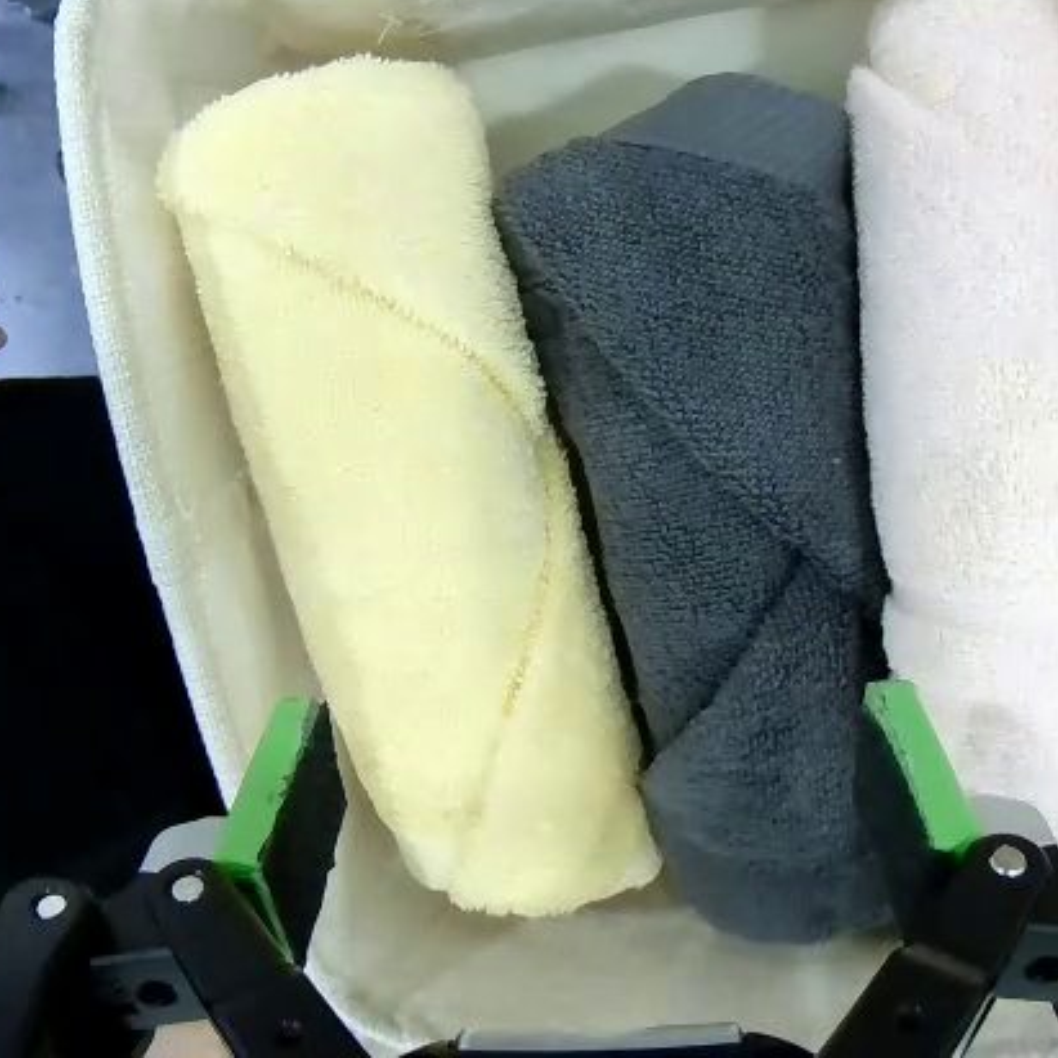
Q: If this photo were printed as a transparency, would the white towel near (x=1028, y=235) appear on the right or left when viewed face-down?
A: left
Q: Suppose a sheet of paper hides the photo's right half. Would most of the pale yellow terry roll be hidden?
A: no
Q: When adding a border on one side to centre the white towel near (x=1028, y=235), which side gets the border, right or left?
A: right
